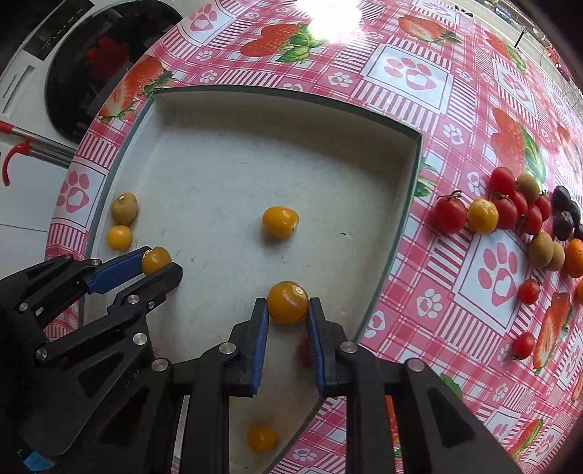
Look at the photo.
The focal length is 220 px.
Query: Does the yellow fruit @ (120, 234) or the yellow-orange tomato @ (286, 296) sit farther from the camera? Reply in plain English.
Result: Looks like the yellow fruit.
Query: Depth to the tray, please. Reply in plain English.
Result: The camera is 153 millimeters from the tray.
Query: Before I do anything, I need to know how wide the yellow-orange tomato @ (286, 296) is. Reply in plain English.
Result: Somewhere near 21 millimeters.
